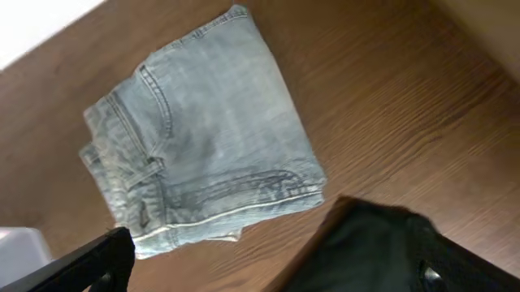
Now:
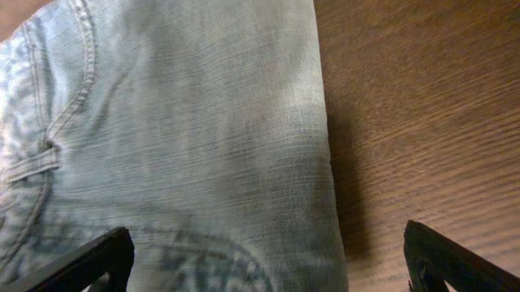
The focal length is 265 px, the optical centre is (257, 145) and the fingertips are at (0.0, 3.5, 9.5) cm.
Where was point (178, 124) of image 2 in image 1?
[233, 130]
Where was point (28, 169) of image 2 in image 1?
[142, 176]
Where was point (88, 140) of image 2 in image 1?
[182, 149]
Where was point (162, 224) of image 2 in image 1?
[241, 174]
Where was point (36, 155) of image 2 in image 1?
[144, 167]
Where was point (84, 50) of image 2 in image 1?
[158, 104]
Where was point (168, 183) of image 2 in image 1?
[236, 158]
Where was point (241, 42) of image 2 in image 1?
[252, 88]
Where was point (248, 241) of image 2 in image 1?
[284, 166]
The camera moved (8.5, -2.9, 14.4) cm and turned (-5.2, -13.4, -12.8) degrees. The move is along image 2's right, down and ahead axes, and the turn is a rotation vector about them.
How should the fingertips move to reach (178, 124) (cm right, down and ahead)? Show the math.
Match in image 1: (233, 130)
Lens distortion: small
Without the rotation = (233, 130) rotated by (5.2, 13.4, 12.8) degrees = (302, 108)
Shift in x = 302 - 178 = 124 px
Pixels from centre = 302 - 257 = 45 px
Depth = (focal length · move right - pixels from centre · move ahead) / shift = (265 · 8.5 - 45 · 14.4) / 124 = (2252.5 - 648) / 124 = 1604.5 / 124 = 12.9 cm
Right of the camera = (x - centre x) · depth / focal length = (178 - 257) · 12.9 / 265 = -3.8 cm
Down from the camera = (y - centre y) · depth / focal length = (124 - 145) · 12.9 / 265 = -1.0 cm
From the fingertips = (right, down, depth) - fingertips = (-3.8, -1.0, 12.9) - (0.0, 3.5, 9.5) = (-3.8, -4.5, 3.4) cm
Is that point where the fingertips would close? no
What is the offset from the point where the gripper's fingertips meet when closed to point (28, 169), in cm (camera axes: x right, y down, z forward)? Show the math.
Match in image 1: (142, 176)
Lens distortion: small
Without the rotation = (142, 176) rotated by (5.2, 13.4, 12.8) degrees = (209, 133)
Shift in x = 209 - 28 = 181 px
Pixels from centre = 209 - 257 = -48 px
Depth = (focal length · move right - pixels from centre · move ahead) / shift = (265 · 8.5 - (-48) · 14.4) / 181 = (2252.5 - (-691.2)) / 181 = 2943.7 / 181 = 16.3 cm
Right of the camera ≈ -14.4 cm
Down from the camera ≈ 1.5 cm
From the fingertips = (right, down, depth) - fingertips = (-14.4, 1.5, 16.3) - (0.0, 3.5, 9.5) = (-14.4, -2.0, 6.8) cm
Is that point where the fingertips would close? no
